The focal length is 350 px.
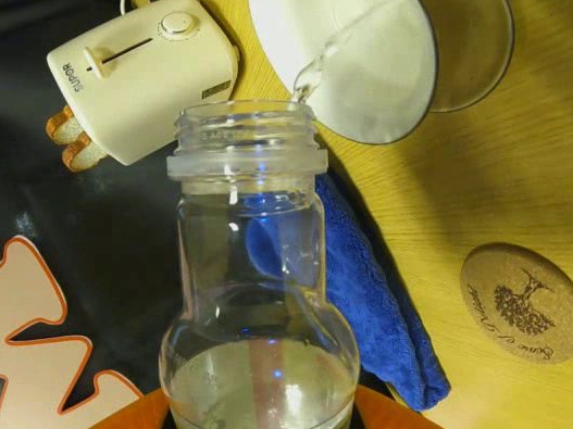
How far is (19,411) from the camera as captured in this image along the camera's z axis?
0.334m

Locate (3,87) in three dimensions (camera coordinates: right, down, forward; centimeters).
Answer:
(-38.5, -21.5, 33.4)

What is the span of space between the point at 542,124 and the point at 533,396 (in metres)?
0.239

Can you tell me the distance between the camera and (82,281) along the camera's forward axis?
42.7 centimetres

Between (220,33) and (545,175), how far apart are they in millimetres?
281

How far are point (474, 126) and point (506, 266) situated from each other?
9.2cm

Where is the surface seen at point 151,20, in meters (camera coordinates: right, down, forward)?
(-0.114, -0.198, 0.246)

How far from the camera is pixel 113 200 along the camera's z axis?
0.452 meters

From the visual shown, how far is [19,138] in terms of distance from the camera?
366 millimetres

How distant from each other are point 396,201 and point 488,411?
0.895 ft

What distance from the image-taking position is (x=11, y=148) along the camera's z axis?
363 mm

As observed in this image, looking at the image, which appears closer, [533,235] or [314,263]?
[314,263]

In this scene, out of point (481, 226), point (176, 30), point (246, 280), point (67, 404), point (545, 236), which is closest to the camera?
point (246, 280)

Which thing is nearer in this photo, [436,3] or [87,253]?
[436,3]

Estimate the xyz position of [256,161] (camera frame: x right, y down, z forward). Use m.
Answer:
(-0.007, -0.015, 0.083)

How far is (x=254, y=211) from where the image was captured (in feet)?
0.276

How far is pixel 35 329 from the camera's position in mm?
381

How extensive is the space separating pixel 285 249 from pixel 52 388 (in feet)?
1.705

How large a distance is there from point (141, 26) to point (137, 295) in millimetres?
384

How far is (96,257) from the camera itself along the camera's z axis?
0.437 meters

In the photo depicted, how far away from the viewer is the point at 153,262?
461 mm

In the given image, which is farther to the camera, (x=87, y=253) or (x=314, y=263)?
(x=87, y=253)

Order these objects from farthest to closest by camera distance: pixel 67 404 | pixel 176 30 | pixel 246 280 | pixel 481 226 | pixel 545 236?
pixel 67 404
pixel 176 30
pixel 481 226
pixel 545 236
pixel 246 280
